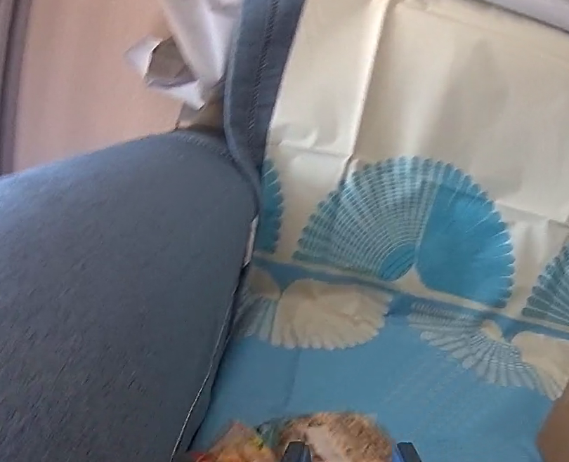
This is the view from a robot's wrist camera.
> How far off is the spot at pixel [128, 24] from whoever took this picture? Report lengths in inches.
The depth is 30.6 in.
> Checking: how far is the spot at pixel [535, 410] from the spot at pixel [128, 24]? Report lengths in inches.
Approximately 31.2 in.
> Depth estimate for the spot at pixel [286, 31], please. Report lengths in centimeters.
I'd estimate 59.5 cm.
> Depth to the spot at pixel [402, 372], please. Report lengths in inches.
Its depth is about 19.1 in.
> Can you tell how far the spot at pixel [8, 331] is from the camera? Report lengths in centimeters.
The depth is 15.9 cm.
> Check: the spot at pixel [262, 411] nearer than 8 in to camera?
No
